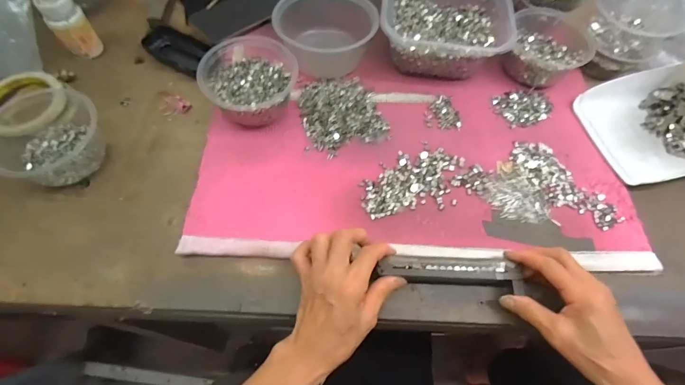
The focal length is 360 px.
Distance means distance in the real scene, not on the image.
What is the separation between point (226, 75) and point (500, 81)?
1.247 ft

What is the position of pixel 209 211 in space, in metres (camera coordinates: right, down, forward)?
(-0.151, 0.021, 0.409)

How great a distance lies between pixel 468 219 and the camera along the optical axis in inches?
16.45

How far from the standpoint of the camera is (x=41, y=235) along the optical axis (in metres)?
0.386

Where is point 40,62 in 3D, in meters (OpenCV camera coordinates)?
(-0.421, -0.180, 0.499)

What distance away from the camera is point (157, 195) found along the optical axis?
42.8 cm

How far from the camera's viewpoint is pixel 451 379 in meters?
1.035

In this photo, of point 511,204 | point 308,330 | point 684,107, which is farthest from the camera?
point 684,107

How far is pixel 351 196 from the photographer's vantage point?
42.2 cm

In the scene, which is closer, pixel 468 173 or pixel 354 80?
pixel 468 173

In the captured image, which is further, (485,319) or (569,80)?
(569,80)

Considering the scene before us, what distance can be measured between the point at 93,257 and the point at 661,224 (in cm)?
65.6

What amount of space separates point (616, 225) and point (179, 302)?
494 millimetres

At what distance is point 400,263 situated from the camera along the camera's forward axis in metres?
0.369

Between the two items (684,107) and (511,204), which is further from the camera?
(684,107)

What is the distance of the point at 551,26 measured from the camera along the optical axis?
533 mm

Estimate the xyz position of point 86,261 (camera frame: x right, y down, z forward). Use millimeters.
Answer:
(-268, 72, 374)

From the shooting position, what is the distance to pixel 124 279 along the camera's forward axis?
14.55 inches

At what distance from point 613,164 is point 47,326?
133.6cm

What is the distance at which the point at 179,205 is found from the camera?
0.426 m

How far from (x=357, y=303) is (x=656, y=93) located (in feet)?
1.720

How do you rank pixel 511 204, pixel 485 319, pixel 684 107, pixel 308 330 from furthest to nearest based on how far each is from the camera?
pixel 684 107, pixel 511 204, pixel 485 319, pixel 308 330

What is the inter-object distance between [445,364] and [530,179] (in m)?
0.801
